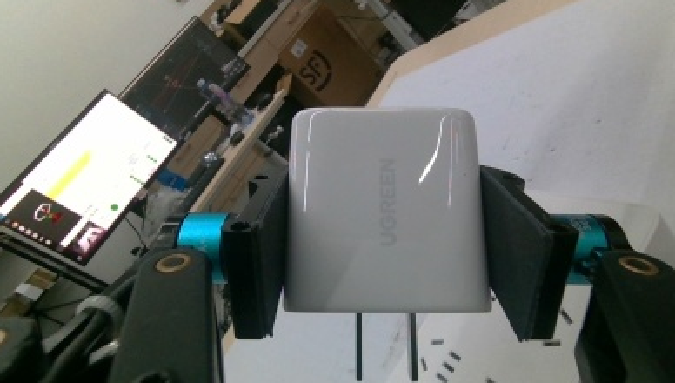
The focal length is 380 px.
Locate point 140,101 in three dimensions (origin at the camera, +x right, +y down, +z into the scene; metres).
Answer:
(-0.840, -0.381, 1.624)

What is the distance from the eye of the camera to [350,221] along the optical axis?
8.0 cm

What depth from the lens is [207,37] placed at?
1.748m

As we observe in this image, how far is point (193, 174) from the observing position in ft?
5.730

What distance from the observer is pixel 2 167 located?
2.510 meters

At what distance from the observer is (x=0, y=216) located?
53.01 inches

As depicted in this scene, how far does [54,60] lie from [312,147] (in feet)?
10.914

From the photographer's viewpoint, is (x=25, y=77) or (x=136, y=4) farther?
(x=136, y=4)

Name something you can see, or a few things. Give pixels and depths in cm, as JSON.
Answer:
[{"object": "white UGREEN charger", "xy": [383, 211], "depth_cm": 7.9}]

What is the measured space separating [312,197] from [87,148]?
1.710 meters

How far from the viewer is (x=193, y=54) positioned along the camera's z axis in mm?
1720

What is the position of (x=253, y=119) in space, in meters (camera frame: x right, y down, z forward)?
(-0.359, -0.308, 1.626)

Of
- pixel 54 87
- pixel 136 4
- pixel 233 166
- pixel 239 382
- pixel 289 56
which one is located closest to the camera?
pixel 239 382

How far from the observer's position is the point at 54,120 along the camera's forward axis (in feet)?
8.634

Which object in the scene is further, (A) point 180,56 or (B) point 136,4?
(B) point 136,4

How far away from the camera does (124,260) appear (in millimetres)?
2718

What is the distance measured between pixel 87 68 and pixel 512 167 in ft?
10.527

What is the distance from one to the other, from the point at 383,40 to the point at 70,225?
2336 mm
